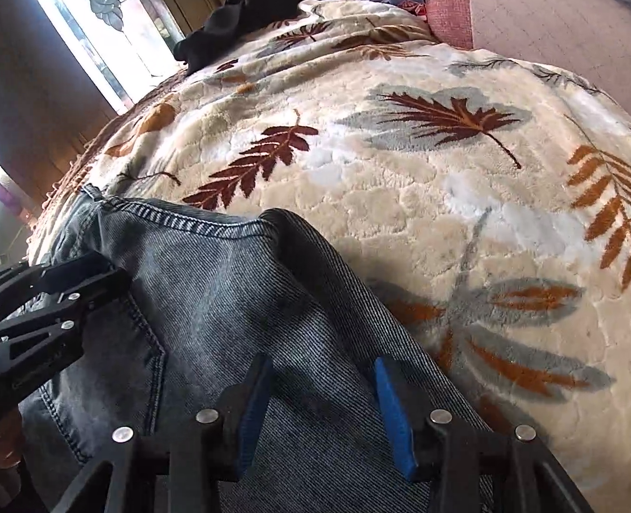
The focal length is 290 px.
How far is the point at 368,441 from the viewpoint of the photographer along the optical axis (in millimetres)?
94

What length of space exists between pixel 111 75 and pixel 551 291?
3.893 feet

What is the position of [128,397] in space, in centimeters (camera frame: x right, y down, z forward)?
(-10.4, 7.5, 12.3)

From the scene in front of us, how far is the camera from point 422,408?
75mm

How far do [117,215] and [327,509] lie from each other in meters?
0.221

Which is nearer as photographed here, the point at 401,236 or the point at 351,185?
the point at 401,236

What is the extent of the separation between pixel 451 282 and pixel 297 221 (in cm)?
7.9

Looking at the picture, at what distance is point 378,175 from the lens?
182 millimetres

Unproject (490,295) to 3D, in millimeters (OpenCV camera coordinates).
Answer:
(84, 17, 122)

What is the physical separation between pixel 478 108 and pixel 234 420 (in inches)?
10.76

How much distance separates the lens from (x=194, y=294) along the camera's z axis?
0.145m

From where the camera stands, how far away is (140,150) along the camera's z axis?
0.306 metres

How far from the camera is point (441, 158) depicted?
0.177 metres

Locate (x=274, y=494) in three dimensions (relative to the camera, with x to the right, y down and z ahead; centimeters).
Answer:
(-1.8, 9.7, 9.0)

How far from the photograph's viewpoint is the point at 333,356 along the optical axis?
111 millimetres

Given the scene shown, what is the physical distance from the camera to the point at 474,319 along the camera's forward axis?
119mm

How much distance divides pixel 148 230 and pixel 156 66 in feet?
3.374

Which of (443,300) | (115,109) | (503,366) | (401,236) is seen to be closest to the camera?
(503,366)

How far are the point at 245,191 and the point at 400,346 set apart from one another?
0.514 feet

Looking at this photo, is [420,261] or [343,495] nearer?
[343,495]

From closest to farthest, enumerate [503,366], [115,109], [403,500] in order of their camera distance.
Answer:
[403,500] → [503,366] → [115,109]

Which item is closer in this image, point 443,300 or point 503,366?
point 503,366

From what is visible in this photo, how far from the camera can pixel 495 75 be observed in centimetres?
23.2
